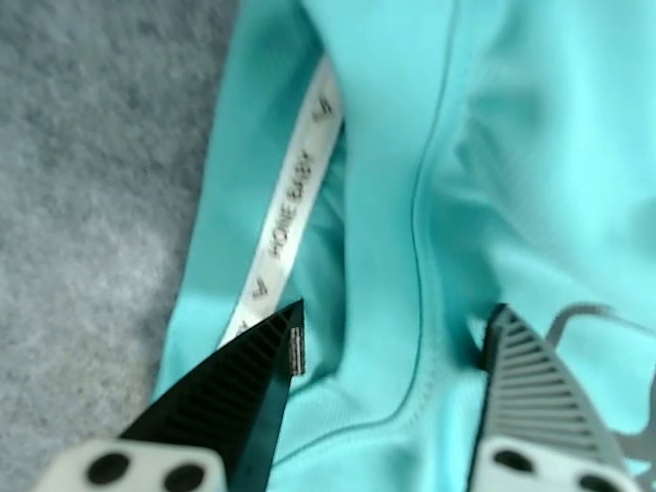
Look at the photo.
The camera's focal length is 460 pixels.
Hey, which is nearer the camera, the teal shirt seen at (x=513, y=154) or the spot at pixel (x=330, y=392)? teal shirt seen at (x=513, y=154)
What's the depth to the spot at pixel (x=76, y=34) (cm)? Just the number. 10.3
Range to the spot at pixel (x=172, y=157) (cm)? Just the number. 11.4
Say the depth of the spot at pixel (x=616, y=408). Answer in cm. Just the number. 12.6
